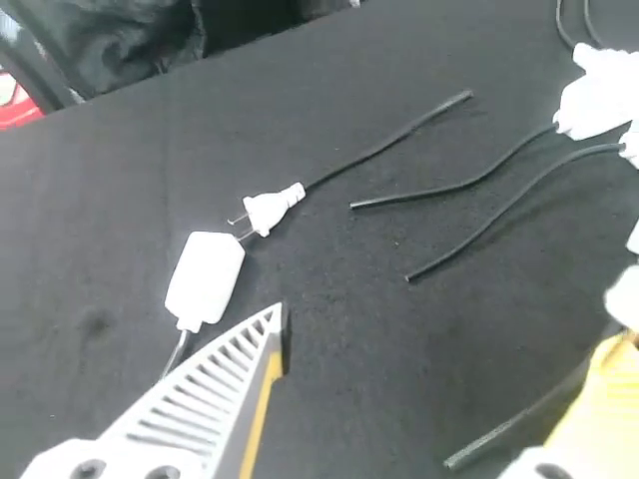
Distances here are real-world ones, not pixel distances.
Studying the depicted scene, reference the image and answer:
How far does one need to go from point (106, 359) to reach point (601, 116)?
31.9 centimetres

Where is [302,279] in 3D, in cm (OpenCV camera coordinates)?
(-0.4, 2.7, 26.4)

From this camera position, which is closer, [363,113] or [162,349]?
[162,349]

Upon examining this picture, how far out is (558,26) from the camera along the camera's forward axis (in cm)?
33.5

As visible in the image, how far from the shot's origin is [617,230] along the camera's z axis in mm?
239

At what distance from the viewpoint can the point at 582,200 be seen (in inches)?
9.98

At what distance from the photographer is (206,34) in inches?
20.24

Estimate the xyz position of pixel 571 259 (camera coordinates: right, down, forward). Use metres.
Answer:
(0.135, 0.014, 0.235)

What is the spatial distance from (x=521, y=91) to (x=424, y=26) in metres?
0.11

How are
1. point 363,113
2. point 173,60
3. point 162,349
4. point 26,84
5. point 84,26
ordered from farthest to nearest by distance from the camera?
point 26,84
point 173,60
point 84,26
point 363,113
point 162,349

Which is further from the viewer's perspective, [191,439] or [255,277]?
[255,277]

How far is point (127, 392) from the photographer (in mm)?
248

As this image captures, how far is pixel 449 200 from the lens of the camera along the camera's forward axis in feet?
0.90

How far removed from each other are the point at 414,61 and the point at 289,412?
27.3 centimetres

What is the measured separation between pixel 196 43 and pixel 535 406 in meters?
0.48

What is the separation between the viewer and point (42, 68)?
574 millimetres

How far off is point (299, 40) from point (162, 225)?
211 mm

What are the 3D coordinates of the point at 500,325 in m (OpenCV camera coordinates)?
(0.094, 0.045, 0.224)

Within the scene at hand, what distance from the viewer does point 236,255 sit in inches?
10.65

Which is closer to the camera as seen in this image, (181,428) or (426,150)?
(181,428)

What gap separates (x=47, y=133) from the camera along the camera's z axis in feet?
1.35

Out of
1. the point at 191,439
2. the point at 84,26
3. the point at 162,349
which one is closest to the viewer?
the point at 191,439

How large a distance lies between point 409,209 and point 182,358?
6.22 inches
